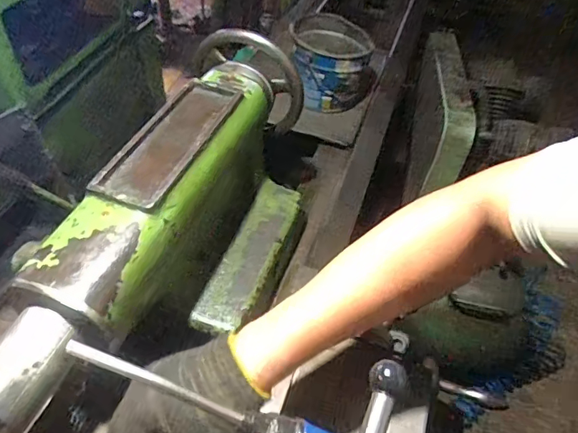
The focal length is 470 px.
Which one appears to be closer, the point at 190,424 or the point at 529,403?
the point at 190,424

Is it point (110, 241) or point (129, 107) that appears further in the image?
point (129, 107)

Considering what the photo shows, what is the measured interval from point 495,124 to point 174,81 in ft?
6.522

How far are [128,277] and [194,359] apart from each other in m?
0.118

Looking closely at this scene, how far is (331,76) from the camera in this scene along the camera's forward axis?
1061 millimetres

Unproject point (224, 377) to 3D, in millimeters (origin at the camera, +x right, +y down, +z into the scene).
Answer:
(-50, 124, 367)

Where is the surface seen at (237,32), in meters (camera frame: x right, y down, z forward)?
(-0.076, -0.273, 0.690)

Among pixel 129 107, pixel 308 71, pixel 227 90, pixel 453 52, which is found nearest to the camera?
pixel 227 90

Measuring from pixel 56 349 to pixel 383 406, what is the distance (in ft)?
0.941

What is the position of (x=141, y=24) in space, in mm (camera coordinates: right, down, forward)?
(-655, -851, 2049)

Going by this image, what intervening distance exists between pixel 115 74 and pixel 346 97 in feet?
4.250

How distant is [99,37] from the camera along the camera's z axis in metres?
1.806

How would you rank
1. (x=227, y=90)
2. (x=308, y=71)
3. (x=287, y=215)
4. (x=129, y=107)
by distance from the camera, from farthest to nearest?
(x=129, y=107), (x=308, y=71), (x=287, y=215), (x=227, y=90)

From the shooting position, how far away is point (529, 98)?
1.205 metres

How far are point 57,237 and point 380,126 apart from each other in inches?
39.75

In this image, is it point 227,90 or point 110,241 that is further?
point 227,90

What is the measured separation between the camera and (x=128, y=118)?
2.190 meters

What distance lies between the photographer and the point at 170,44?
8.451 feet

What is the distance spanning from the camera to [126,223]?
1.558ft

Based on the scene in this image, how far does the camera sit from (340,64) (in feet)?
3.455

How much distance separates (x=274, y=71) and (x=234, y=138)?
13.9cm

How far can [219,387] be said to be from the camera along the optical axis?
1.188 feet

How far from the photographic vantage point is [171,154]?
568mm
